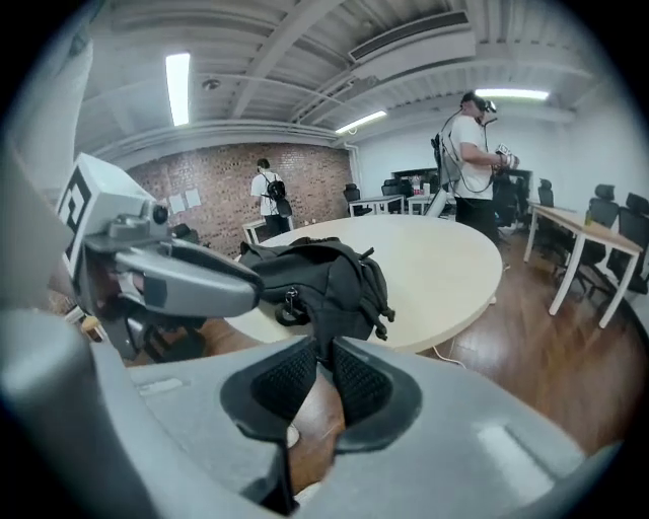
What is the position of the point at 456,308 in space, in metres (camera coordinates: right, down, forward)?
(0.193, 0.069, 0.180)

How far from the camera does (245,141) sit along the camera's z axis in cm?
240.8

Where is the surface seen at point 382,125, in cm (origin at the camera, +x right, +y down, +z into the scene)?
(137.2, -332.8, 285.0)

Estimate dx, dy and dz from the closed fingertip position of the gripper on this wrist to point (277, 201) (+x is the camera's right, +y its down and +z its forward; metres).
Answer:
(-0.703, -0.938, 1.973)

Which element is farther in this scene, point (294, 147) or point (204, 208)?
point (294, 147)

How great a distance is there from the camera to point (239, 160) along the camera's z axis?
97.99 inches

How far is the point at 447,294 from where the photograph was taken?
21.3 cm

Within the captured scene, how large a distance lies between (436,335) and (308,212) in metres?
4.065

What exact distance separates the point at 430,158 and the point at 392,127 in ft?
4.081

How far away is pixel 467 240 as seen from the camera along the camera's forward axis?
381 mm

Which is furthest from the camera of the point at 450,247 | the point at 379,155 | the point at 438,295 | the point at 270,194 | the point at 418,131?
the point at 379,155

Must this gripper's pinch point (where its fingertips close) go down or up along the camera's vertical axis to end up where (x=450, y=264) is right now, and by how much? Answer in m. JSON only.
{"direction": "up", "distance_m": 0.049}

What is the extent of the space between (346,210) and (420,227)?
4.608 meters

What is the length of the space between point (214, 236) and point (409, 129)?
5.227 meters

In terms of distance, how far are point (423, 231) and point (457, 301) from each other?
42.5cm

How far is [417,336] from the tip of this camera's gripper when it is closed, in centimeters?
14.0

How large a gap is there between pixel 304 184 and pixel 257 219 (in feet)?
5.077

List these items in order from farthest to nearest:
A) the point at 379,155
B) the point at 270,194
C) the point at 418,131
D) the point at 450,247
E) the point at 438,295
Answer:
the point at 379,155 > the point at 418,131 > the point at 270,194 > the point at 450,247 > the point at 438,295

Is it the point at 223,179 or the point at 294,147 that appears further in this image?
the point at 294,147

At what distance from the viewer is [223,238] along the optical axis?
2630 millimetres

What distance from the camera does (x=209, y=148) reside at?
2.030 m

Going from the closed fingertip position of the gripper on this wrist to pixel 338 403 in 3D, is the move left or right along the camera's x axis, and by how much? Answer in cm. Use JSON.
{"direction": "right", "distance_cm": 8.3}

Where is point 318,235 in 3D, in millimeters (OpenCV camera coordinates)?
(-36, -130, 744)

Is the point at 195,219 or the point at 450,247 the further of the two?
the point at 195,219

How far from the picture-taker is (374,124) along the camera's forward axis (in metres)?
2.938

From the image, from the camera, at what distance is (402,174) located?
150.19 inches

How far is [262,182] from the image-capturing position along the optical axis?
1.980m
